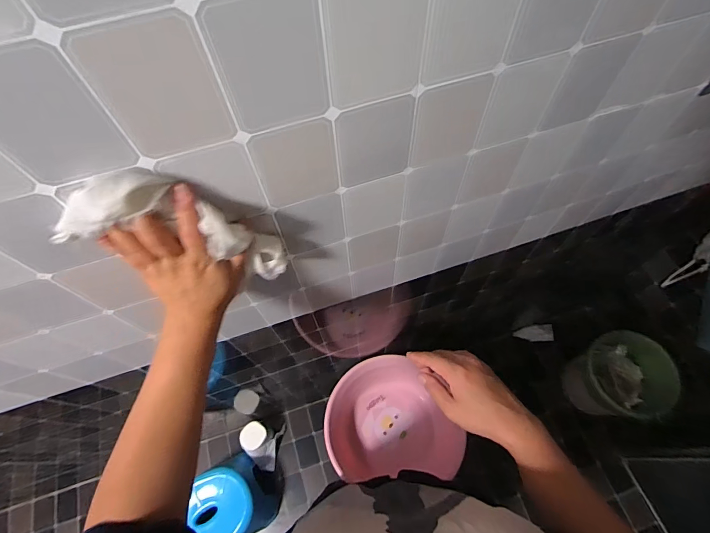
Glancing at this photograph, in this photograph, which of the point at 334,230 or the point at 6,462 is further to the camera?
the point at 6,462

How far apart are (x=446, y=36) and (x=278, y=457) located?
1356 millimetres

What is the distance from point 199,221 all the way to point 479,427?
1.183 feet

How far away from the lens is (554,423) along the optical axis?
1562 mm

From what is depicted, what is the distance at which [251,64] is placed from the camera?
25.6 cm

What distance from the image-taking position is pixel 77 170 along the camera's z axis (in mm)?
276

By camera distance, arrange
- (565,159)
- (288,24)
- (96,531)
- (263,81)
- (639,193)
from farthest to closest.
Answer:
(639,193)
(565,159)
(96,531)
(263,81)
(288,24)

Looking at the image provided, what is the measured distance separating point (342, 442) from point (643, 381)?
1014 millimetres

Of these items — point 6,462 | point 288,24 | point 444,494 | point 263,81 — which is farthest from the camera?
point 6,462

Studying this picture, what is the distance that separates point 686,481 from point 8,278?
5.540 ft

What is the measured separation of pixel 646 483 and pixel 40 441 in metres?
2.028

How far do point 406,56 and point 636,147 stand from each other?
0.428 metres

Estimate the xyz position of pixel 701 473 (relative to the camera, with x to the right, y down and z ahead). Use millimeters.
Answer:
(1026, 613, 1125)

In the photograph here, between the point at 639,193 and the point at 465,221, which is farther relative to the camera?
the point at 639,193

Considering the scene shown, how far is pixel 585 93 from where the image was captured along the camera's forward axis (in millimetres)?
396

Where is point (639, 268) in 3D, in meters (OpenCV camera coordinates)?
(0.871, 0.006, 1.165)

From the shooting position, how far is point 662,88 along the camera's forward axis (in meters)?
0.430

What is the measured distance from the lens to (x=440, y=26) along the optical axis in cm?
27.5

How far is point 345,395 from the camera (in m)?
1.106

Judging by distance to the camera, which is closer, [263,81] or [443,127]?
[263,81]

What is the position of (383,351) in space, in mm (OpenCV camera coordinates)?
(79, 233, 1044)

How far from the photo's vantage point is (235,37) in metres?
0.237

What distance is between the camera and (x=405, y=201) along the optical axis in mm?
454
